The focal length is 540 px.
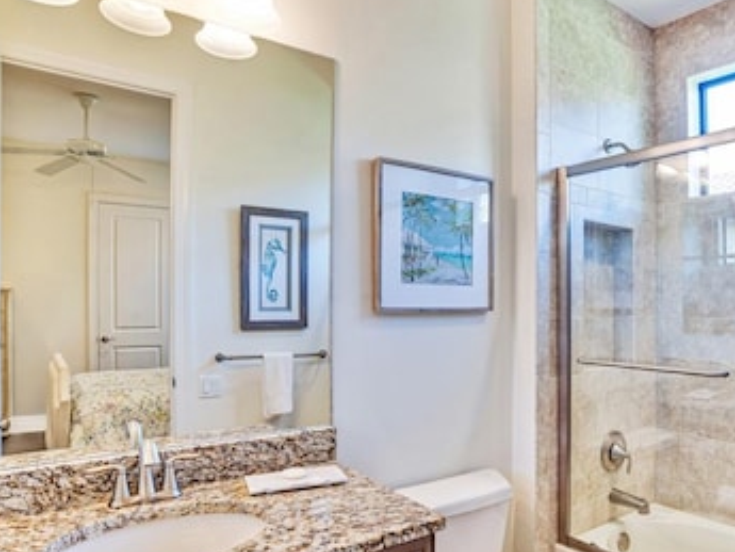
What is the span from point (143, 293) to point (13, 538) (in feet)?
1.83

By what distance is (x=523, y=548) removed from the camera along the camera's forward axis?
1.92 meters

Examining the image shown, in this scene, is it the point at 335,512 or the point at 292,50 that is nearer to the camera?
the point at 335,512

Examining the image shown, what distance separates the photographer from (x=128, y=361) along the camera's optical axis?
142 centimetres

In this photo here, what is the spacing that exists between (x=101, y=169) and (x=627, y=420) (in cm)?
201

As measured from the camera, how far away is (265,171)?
1606 mm

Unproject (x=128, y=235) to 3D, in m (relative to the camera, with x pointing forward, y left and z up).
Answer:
(1.42, 0.54, 0.09)

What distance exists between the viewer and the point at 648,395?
2150mm

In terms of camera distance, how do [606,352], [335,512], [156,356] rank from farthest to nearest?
[606,352] > [156,356] > [335,512]

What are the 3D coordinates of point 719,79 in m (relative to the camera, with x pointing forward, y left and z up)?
(2.26, -1.58, 0.89)

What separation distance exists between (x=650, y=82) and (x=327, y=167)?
173 centimetres

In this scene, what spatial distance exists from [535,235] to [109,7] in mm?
1383

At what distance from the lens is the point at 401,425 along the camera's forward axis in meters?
1.74

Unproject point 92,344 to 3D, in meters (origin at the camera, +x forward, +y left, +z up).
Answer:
(1.38, 0.61, -0.16)

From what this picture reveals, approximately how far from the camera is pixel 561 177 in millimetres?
1987

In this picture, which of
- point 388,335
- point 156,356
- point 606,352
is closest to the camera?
point 156,356

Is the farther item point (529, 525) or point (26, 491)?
point (529, 525)

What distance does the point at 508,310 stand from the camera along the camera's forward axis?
6.61 ft

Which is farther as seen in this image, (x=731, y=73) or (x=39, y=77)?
(x=731, y=73)

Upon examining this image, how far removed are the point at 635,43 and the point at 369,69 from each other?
1.43 meters

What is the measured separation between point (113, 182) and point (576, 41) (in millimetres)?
1746

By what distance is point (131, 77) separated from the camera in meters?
1.48

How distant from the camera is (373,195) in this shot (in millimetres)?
1729
